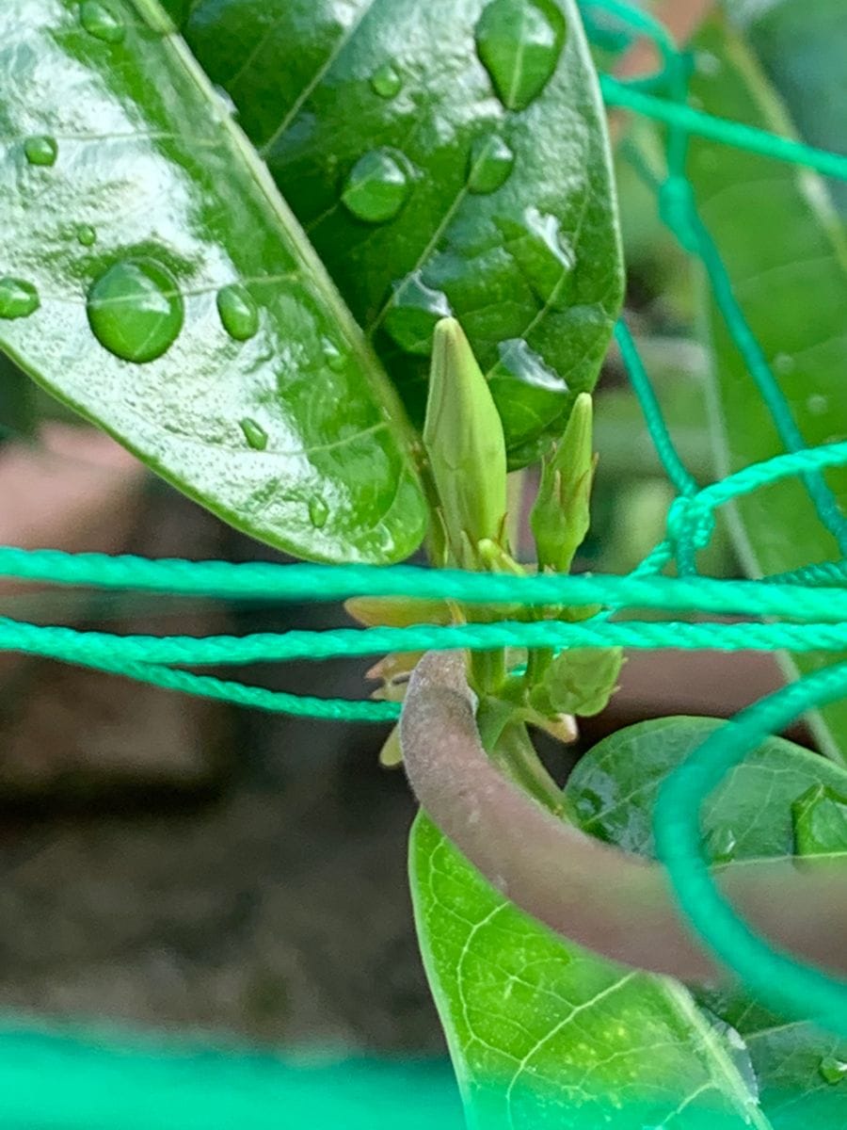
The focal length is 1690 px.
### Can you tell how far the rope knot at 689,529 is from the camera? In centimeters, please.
11.3 centimeters

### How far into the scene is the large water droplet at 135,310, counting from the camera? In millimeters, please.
106 millimeters

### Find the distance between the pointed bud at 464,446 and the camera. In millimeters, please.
109 millimeters

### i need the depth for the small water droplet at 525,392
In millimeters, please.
125 millimeters

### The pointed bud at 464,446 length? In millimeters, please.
16 millimeters

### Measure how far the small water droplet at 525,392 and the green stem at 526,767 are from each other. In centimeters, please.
2.8 centimeters

